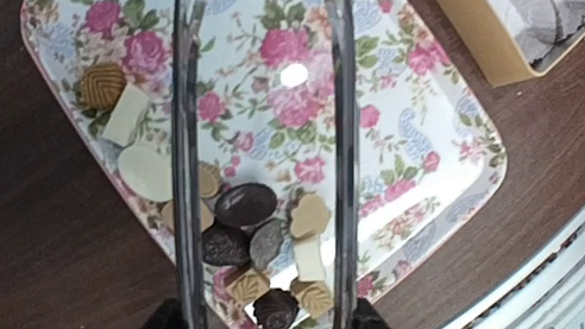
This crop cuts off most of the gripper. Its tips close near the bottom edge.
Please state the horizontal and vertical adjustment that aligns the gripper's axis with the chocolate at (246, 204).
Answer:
Left: 0.4 inches, then down: 2.2 inches
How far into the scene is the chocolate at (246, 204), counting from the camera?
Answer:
Around 8.8 inches
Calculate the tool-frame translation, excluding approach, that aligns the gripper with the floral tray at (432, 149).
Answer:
Right: 4.4 inches, then down: 1.5 inches
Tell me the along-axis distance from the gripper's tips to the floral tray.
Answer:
Around 6.1 inches
